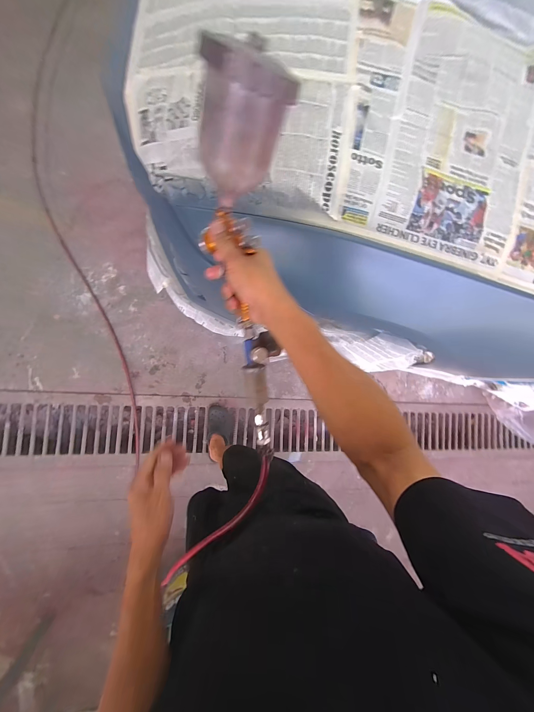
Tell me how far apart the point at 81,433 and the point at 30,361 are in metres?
0.416

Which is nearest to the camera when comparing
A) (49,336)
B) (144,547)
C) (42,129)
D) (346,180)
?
(144,547)

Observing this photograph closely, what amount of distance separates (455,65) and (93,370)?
5.317 ft

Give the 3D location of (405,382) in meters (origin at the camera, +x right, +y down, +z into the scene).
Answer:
(0.845, 0.160, 1.550)

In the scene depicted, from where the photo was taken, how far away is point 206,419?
131.3 centimetres

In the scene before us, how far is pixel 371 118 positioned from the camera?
1.841ft

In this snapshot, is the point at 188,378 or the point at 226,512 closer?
the point at 226,512

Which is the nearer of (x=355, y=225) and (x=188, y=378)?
(x=355, y=225)

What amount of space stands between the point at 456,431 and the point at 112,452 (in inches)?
78.09

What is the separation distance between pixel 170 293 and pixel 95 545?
1298 mm

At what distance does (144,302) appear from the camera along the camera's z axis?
1.342 m

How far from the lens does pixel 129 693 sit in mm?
295

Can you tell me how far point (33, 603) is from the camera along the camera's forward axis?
1184 millimetres

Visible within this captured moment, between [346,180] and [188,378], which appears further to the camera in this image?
[188,378]

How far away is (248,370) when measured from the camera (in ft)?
1.229

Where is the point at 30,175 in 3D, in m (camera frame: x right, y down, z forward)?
(-1.215, -0.931, 1.308)

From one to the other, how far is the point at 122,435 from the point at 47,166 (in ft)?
4.785

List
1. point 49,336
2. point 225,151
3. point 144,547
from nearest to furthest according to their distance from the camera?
point 225,151, point 144,547, point 49,336

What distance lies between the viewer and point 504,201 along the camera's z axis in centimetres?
58.0

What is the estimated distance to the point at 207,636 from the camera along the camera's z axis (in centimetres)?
30.5

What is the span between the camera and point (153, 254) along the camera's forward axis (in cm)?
117.0

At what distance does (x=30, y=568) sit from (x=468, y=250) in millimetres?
2049

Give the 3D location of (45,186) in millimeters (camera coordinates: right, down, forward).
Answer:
(-1142, -875, 1311)
